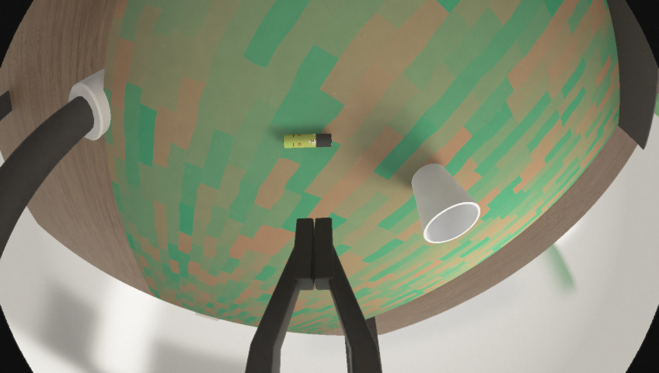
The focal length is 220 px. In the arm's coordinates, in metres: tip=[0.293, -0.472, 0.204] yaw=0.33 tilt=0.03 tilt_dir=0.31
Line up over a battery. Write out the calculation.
Battery: pixel (307, 141)
Where the gripper would land: (314, 138)
Offset right in the picture ≈ -0.008 m
Offset up in the picture ≈ -0.002 m
Picture right, in the arm's axes = (cos(yaw), sin(yaw)) = (cos(0.33), sin(0.33)) = (0.946, 0.324)
Picture up, in the arm's axes = (-sin(yaw), cos(yaw)) = (-0.324, 0.946)
Move = offset right * picture right + offset up * picture up = -0.008 * (0.946, 0.324) + (-0.002) * (-0.324, 0.946) = (-0.007, -0.004) m
Goal = tip + move = (0.293, -0.472) + (-0.007, -0.004) = (0.286, -0.476) m
Length of the move = sqrt((-0.007)^2 + (-0.004)^2) = 0.008 m
Lined up to begin with (within 0.02 m)? 0.008 < 0.02, so yes
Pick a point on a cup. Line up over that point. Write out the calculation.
Cup: pixel (439, 199)
Where the gripper would land: (314, 138)
Offset right in the picture ≈ 0.131 m
Offset up in the picture ≈ -0.047 m
Picture right, in the arm's axes = (cos(yaw), sin(yaw)) = (cos(0.33), sin(0.33)) = (0.946, 0.324)
Picture up, in the arm's axes = (-sin(yaw), cos(yaw)) = (-0.324, 0.946)
Move = offset right * picture right + offset up * picture up = 0.131 * (0.946, 0.324) + (-0.047) * (-0.324, 0.946) = (0.139, -0.002) m
Goal = tip + move = (0.293, -0.472) + (0.139, -0.002) = (0.432, -0.474) m
Length of the move = sqrt(0.139^2 + (-0.002)^2) = 0.139 m
Lined up to begin with (within 0.02 m)? 0.139 >= 0.02, so no
